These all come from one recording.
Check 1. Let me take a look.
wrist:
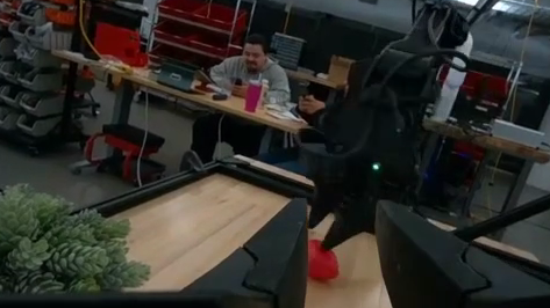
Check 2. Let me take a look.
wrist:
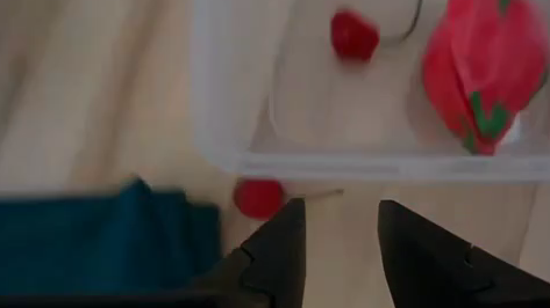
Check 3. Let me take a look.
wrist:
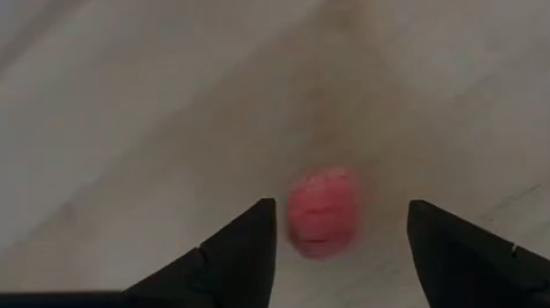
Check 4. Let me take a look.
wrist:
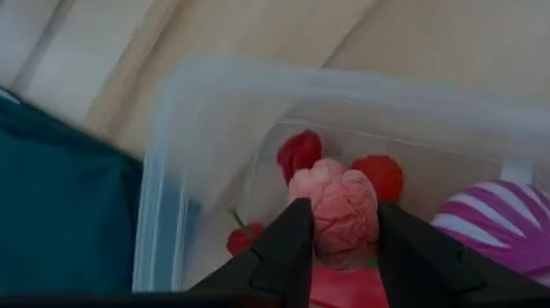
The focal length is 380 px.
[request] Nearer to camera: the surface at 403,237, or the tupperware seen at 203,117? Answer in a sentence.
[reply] Between the surface at 403,237 and the tupperware seen at 203,117, the one closer to the camera is the surface at 403,237.
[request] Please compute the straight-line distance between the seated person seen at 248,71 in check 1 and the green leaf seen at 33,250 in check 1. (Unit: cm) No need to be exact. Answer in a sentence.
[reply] Going straight from the seated person seen at 248,71 in check 1 to the green leaf seen at 33,250 in check 1 covers 275 centimetres.
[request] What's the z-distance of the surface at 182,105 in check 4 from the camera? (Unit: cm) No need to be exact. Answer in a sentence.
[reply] The camera sees the surface at 182,105 in check 4 at a depth of 20 centimetres.
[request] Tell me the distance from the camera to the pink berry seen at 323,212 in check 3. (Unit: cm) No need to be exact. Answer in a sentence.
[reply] The range from the camera to the pink berry seen at 323,212 in check 3 is 11 centimetres.
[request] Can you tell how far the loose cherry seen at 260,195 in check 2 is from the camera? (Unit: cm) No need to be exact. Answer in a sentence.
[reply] Seen from the camera, the loose cherry seen at 260,195 in check 2 lies at a depth of 19 centimetres.
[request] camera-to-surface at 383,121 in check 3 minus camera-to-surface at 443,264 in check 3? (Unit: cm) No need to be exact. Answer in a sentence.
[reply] The distance from the camera to the surface at 383,121 in check 3 exceeds that to the surface at 443,264 in check 3 by 3 centimetres.
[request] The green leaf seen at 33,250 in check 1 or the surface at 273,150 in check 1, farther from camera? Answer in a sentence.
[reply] Seen from the camera, of the green leaf seen at 33,250 in check 1 and the surface at 273,150 in check 1 the further one is the surface at 273,150 in check 1.
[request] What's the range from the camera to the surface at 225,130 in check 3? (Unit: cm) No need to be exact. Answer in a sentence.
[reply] The camera is separated from the surface at 225,130 in check 3 by 12 centimetres.
